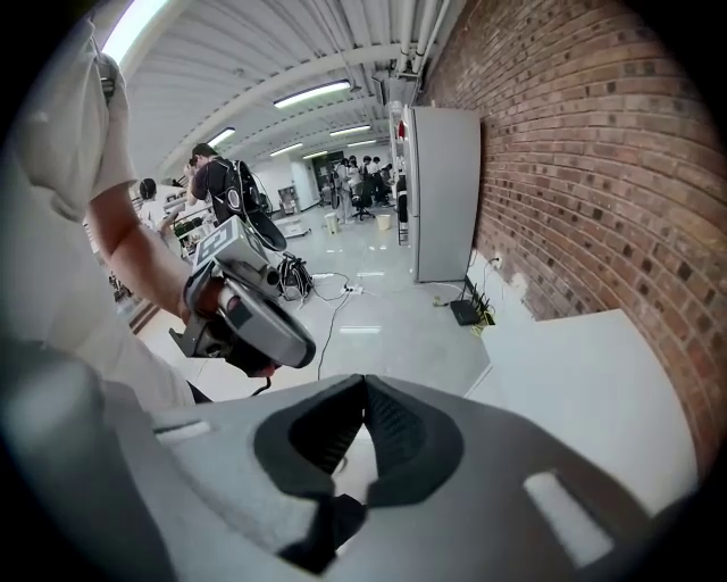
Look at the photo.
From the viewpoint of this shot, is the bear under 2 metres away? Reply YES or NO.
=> This image doesn't seem to have a bear in it.
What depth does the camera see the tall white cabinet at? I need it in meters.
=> The tall white cabinet sits about 1.19 metres away.
